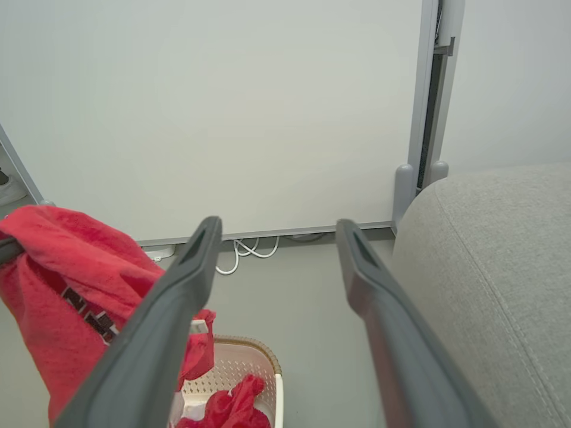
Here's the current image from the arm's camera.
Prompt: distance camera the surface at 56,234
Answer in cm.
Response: 18.2 centimeters

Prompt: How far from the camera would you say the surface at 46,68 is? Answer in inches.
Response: 23.4 inches

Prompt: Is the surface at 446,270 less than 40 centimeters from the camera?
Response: yes

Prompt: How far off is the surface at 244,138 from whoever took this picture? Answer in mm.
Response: 670 millimeters

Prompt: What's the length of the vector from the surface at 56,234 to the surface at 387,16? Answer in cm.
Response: 61.9 centimeters

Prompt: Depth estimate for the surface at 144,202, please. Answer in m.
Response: 0.777 meters

